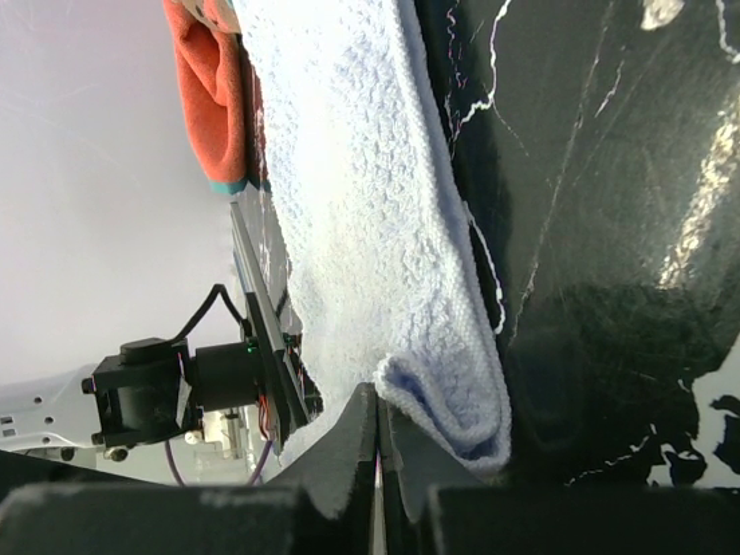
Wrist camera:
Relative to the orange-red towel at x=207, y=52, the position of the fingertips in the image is lower.
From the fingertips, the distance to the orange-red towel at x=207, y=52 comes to 44.6 cm.
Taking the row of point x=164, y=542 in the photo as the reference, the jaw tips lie above it.
